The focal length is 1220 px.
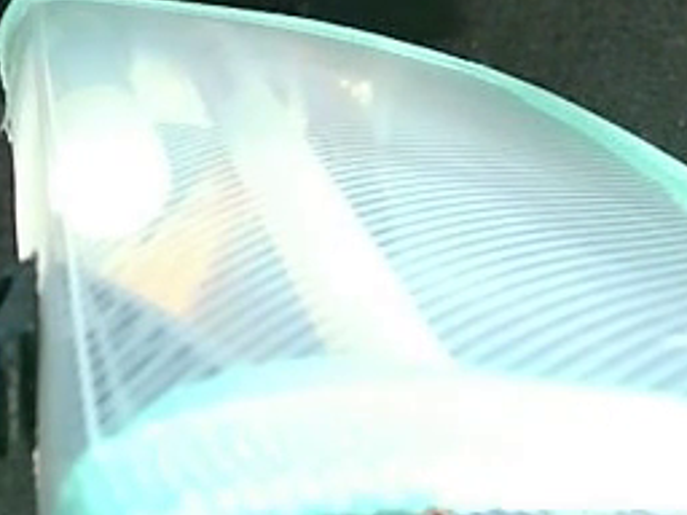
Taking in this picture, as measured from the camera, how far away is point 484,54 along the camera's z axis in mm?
251

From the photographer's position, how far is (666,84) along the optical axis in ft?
0.864

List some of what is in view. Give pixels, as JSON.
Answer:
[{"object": "pouch", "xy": [428, 288]}]

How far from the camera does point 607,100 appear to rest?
0.260m

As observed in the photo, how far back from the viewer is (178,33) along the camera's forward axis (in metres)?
0.207

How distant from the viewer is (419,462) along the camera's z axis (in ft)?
0.329
